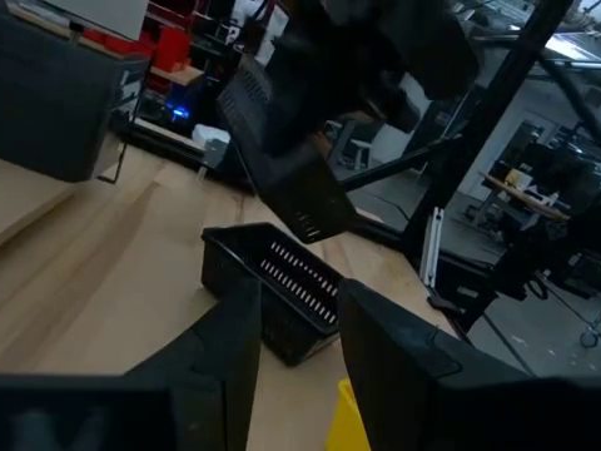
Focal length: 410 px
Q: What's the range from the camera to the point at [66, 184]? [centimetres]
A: 38.5 cm
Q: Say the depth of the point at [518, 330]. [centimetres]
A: 299.0 cm
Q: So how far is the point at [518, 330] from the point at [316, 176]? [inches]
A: 126.1 in
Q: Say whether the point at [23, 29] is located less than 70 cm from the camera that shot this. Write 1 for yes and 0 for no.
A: 1
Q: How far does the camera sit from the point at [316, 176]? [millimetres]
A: 288 mm
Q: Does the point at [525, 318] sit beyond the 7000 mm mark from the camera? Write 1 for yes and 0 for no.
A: 0
